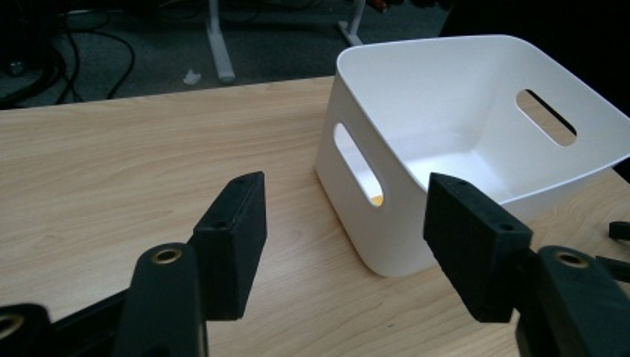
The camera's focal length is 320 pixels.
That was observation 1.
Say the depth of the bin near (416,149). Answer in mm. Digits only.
435
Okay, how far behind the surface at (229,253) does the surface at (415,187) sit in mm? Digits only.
140
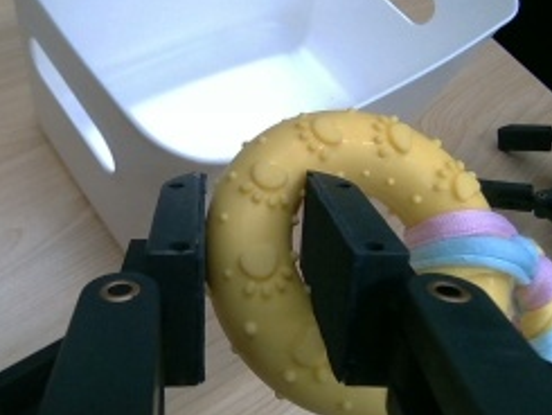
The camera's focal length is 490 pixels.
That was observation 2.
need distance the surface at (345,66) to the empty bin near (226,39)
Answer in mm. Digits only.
104
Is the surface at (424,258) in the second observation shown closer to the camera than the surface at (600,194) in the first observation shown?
yep
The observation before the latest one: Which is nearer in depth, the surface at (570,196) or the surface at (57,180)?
surface at (57,180)
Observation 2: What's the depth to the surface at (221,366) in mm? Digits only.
294
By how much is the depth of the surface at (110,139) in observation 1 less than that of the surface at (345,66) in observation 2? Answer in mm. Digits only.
63
